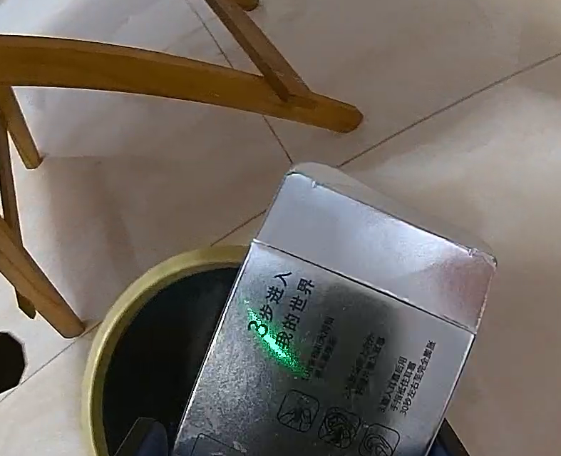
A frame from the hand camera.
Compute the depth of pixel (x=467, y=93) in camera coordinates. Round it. about 0.57 meters
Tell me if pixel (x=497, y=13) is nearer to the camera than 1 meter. yes
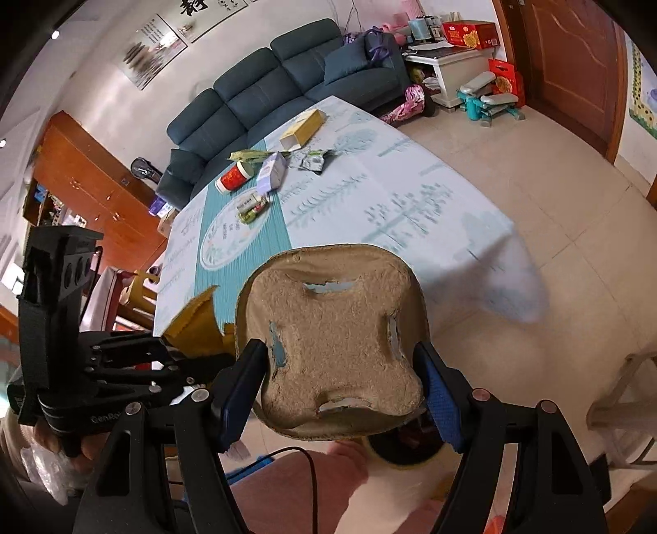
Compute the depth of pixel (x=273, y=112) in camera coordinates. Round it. about 1.94 meters
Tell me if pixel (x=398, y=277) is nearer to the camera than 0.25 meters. yes
